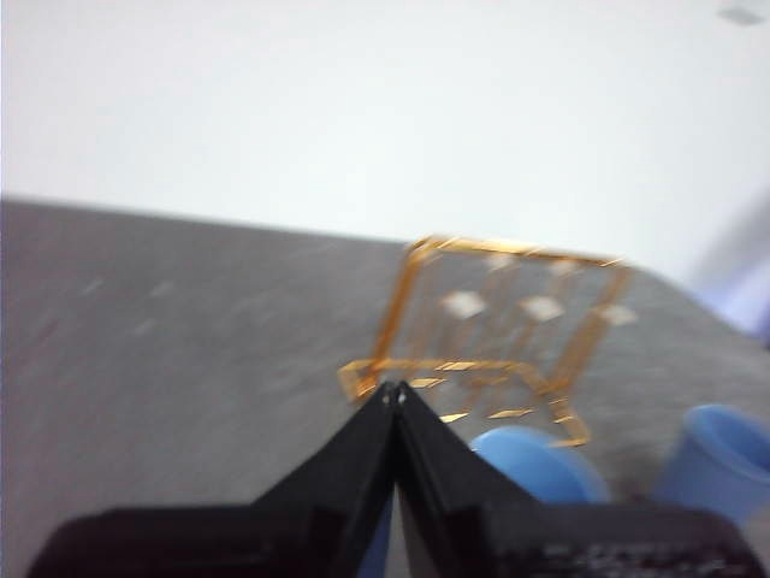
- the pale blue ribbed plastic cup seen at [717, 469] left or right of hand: Right.
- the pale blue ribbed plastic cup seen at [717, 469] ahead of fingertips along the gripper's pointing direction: 23.0 centimeters.
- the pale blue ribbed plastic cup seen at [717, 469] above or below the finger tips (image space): Below.
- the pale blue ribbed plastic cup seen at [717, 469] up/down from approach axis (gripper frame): Down: 20.3 centimeters.
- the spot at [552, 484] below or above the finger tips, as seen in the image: Below.
